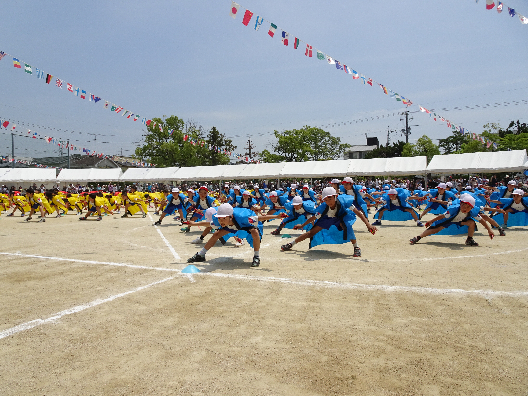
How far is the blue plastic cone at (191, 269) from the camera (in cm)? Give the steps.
Endpoints: (181, 271), (200, 271)
Actual size ~ 34.4 cm
Size in the image = 200 - 181 = 19 px
Focal length ~ 350 px
Depth = focal length * actual size / size in the image = 350 * 34.4 / 19 = 633.7 cm
